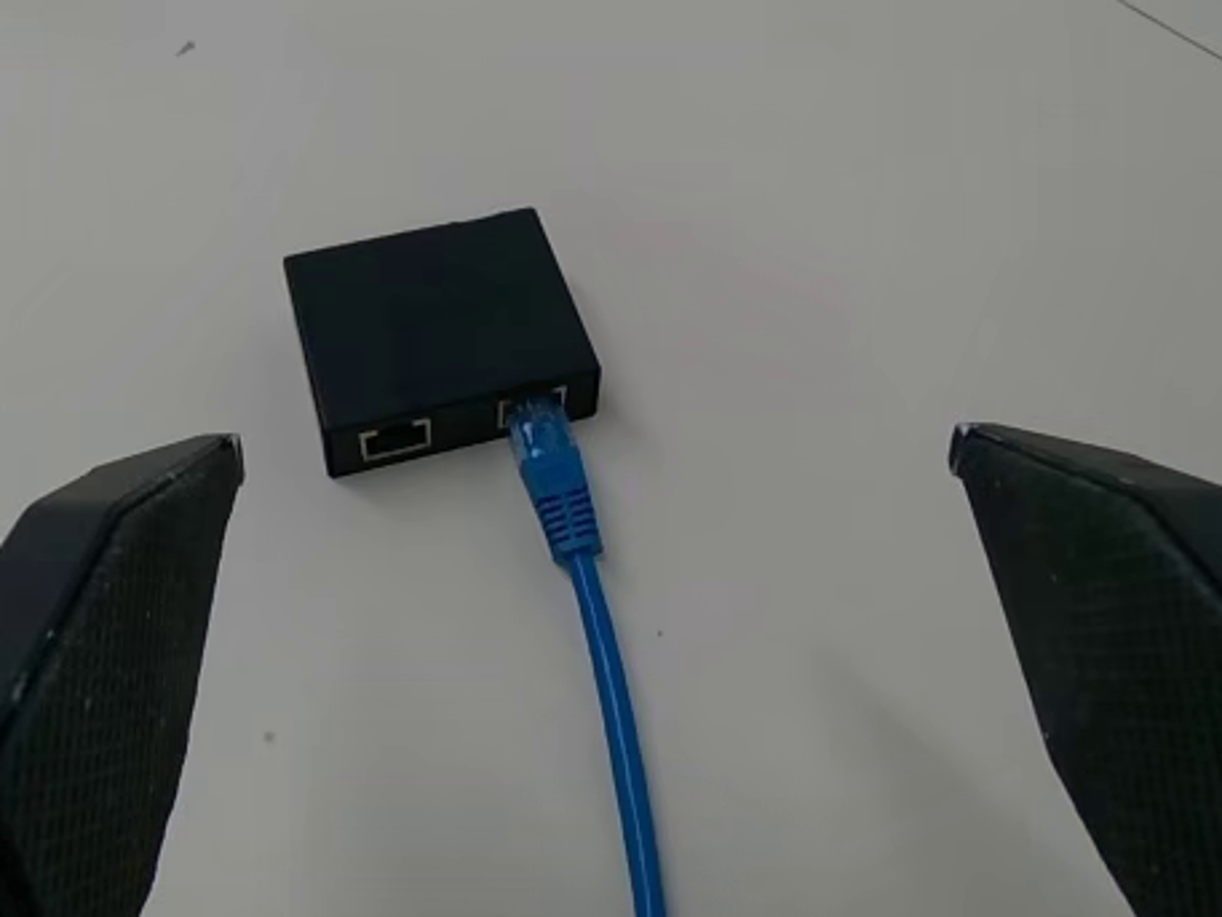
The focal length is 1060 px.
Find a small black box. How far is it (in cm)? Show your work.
Location: (434, 327)
Edge pixels: (308, 367), (575, 309)
Apparent size = √((575 - 308)² + (367 - 309)²) = 273 px
True size ≈ 5.2 cm
Distance from the camera = focal length × true size / apparent size = 1060 × 5.2 / 273 = 20.2 cm
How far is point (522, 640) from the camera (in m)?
0.18
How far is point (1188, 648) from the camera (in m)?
0.07
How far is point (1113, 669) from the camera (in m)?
0.08
